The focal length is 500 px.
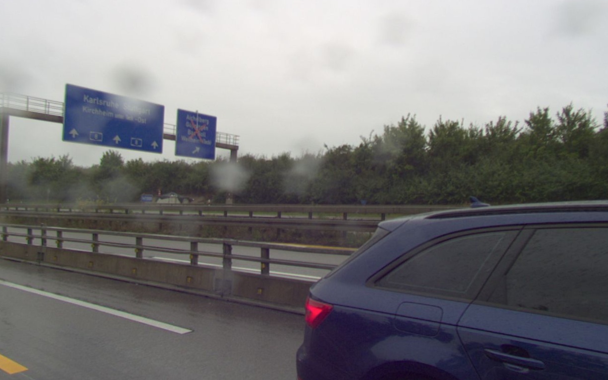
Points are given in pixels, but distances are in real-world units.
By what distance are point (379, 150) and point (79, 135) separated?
2544cm

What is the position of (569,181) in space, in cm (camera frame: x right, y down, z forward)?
(1718, -56, 3311)

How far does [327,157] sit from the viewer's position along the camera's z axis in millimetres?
48394

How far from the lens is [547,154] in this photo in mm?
36226

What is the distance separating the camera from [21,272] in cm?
1106

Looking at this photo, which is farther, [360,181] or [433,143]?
[360,181]

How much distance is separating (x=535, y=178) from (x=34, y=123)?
35619 millimetres

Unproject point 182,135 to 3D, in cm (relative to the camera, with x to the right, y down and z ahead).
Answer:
(-1136, -497, 4571)

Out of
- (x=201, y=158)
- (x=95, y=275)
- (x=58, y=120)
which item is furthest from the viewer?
(x=201, y=158)

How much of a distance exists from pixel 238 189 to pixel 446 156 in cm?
2240

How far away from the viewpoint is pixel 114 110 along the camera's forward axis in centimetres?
3987

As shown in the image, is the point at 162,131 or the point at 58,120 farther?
the point at 162,131

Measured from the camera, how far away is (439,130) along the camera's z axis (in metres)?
40.8

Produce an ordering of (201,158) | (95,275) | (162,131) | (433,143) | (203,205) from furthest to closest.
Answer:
(203,205)
(201,158)
(162,131)
(433,143)
(95,275)

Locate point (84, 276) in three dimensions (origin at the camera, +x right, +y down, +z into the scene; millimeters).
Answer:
(-4268, 1634, 9446)

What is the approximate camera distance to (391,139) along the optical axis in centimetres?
4306

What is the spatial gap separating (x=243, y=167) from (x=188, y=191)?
7678mm

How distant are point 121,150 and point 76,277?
3300 cm

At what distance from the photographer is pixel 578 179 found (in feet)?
110

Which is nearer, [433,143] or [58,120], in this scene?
[58,120]

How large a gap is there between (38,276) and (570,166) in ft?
110

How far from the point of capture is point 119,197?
65803mm

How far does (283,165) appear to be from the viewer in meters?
53.3
